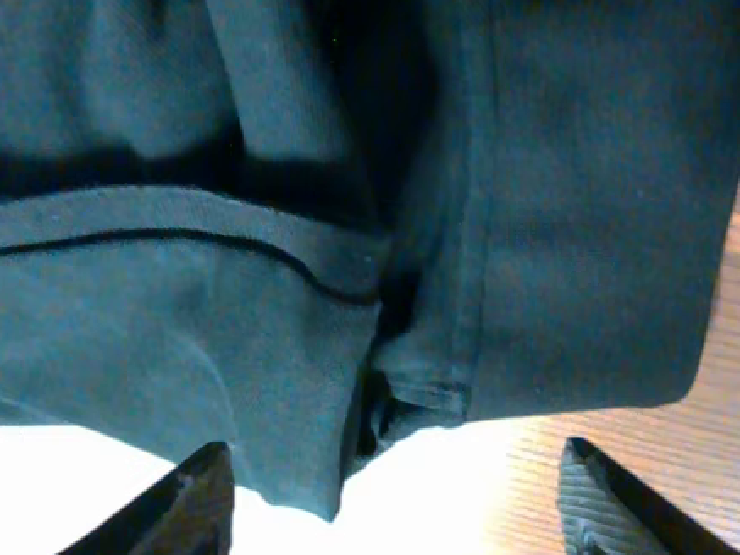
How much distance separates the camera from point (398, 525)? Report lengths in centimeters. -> 23.1 cm
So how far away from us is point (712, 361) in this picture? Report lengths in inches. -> 6.3 in
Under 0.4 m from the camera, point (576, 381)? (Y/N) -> Y
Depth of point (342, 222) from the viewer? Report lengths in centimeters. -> 14.0 cm
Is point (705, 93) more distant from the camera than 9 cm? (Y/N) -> Y
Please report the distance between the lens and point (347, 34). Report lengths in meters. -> 0.131 m
